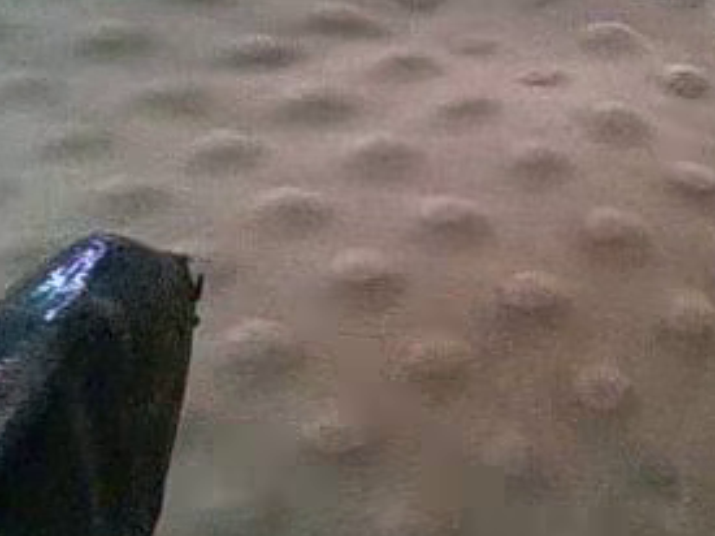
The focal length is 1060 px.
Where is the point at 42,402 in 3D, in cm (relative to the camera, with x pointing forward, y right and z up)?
(7.3, -2.0, -0.9)

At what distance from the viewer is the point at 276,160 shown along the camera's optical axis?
0.18 m

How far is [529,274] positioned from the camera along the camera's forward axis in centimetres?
16.9

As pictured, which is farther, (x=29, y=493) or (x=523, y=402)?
(x=523, y=402)

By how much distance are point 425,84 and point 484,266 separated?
4.2 cm

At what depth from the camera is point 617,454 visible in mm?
156

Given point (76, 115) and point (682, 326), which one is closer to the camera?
point (682, 326)

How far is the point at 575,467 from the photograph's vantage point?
155 millimetres

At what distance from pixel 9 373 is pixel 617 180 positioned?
12.6cm

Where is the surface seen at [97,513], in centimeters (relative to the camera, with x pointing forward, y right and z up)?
(8.2, -1.9, -1.8)

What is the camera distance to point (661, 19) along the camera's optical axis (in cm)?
20.2

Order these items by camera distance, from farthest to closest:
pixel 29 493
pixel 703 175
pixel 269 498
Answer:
pixel 703 175, pixel 269 498, pixel 29 493

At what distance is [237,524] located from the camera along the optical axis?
15.5cm

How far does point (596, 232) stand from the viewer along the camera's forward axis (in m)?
0.17

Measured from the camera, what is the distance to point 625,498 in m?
0.15

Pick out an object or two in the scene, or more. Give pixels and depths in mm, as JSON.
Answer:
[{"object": "pillow", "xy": [282, 188], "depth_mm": 181}]

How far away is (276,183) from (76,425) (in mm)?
108
